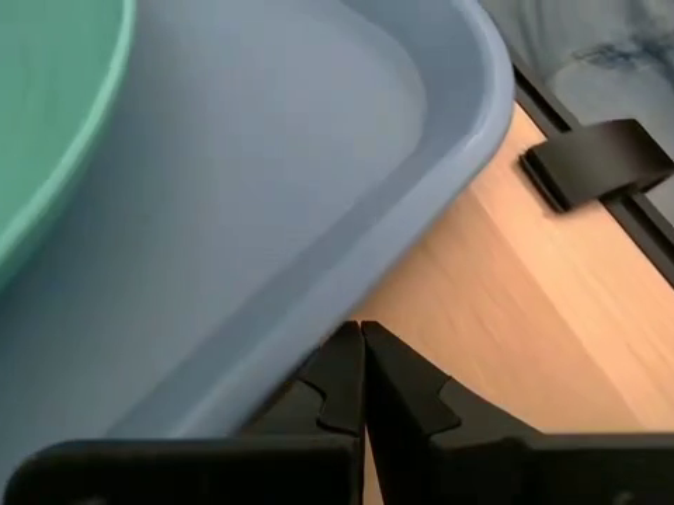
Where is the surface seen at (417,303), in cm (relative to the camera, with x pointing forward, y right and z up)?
(12.3, 2.1, -1.4)

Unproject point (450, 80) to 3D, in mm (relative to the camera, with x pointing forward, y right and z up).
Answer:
(148, 36, 55)

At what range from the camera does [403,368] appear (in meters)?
0.080

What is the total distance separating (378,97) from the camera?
0.499 feet

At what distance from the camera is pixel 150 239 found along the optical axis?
120mm

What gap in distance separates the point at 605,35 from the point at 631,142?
43.8 cm

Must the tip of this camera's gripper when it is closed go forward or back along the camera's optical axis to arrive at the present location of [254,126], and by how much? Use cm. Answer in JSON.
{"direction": "forward", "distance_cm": 3.1}

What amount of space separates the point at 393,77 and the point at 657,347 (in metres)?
0.115

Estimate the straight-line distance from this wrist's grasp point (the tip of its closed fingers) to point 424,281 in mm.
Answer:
29

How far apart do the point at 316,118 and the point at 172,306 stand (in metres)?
0.074

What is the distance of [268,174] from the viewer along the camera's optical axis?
134 millimetres

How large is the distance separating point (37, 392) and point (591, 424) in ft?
0.444

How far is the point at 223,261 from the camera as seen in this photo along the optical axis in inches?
4.77

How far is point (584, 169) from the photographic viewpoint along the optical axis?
0.494 ft

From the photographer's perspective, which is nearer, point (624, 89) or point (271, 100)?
point (271, 100)

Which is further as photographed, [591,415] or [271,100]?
[271,100]

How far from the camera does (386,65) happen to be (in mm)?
159

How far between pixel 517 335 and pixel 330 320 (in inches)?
2.36

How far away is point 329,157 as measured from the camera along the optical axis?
0.140 m

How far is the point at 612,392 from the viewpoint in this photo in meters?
0.123

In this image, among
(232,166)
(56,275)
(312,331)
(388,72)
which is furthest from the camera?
(388,72)

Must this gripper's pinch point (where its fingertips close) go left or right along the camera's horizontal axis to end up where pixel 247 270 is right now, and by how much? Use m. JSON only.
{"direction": "left", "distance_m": 0.028}

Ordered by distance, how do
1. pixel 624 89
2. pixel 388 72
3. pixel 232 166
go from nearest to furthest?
pixel 232 166 < pixel 388 72 < pixel 624 89

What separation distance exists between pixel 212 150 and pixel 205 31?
0.050 m

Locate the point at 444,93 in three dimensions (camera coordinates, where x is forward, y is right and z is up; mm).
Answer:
(148, 34, 51)

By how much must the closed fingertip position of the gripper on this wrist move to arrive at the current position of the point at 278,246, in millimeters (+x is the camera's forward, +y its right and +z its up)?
(15, -20, 22)
